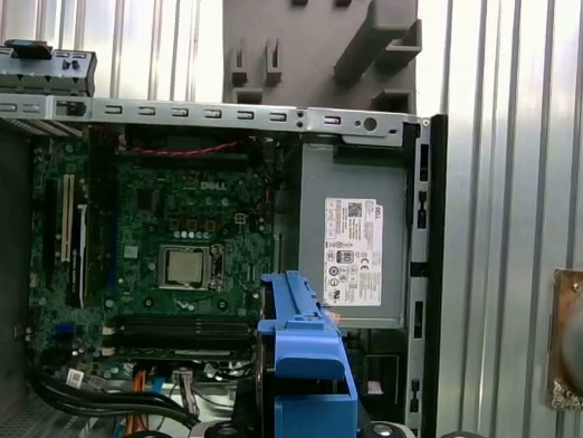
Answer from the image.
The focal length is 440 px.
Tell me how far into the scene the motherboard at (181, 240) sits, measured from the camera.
44.2 cm.

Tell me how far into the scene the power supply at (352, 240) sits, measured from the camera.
32.1 cm.

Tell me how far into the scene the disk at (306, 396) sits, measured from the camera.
11.4 cm.

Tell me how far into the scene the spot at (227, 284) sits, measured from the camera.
44.9 cm.

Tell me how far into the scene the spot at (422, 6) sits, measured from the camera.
49.4 cm.

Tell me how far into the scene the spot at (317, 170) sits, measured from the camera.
31.9 cm.

